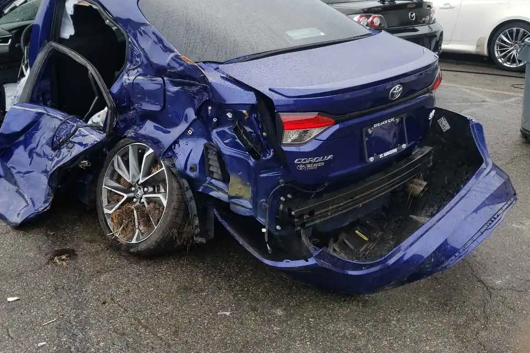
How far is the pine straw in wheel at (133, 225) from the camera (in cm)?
338.5
